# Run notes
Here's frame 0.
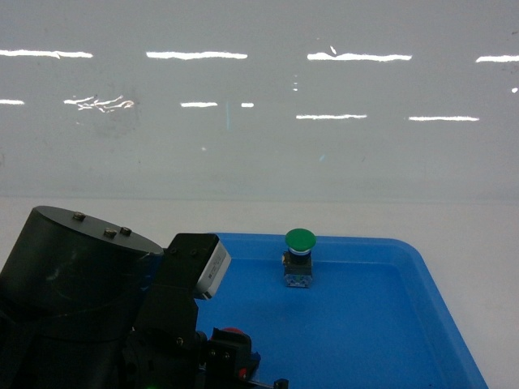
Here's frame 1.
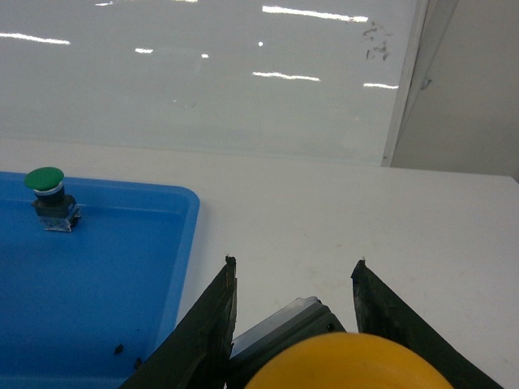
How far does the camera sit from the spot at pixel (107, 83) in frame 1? approx. 53.8 centimetres
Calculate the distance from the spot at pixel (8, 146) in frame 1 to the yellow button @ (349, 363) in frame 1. approx. 65.5 centimetres
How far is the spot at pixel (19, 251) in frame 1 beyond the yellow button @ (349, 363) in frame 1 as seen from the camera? approx. 31.1 centimetres
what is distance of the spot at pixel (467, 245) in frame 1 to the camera approx. 47.8 centimetres
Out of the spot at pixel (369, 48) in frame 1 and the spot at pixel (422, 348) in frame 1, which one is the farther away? the spot at pixel (369, 48) in frame 1
